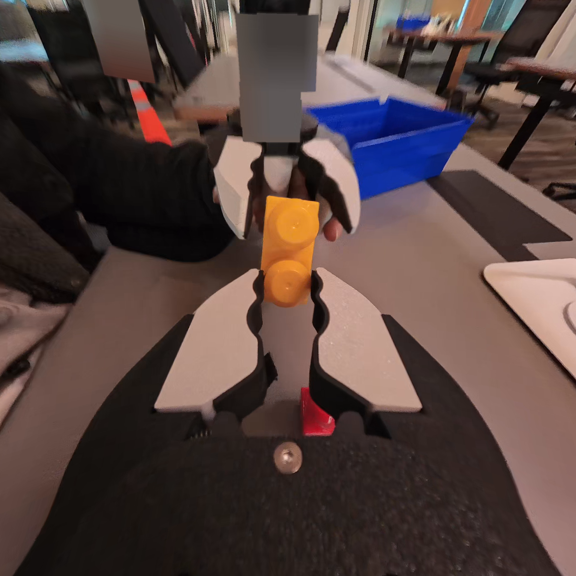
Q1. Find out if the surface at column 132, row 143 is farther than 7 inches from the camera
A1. yes

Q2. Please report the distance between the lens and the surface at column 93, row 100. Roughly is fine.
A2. 100 inches

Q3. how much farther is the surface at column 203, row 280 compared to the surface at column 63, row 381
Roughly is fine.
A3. 3 inches

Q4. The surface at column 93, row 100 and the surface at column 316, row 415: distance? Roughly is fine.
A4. 148 inches

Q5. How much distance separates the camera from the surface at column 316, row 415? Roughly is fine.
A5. 7 inches

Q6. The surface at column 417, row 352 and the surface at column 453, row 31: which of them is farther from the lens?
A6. the surface at column 453, row 31

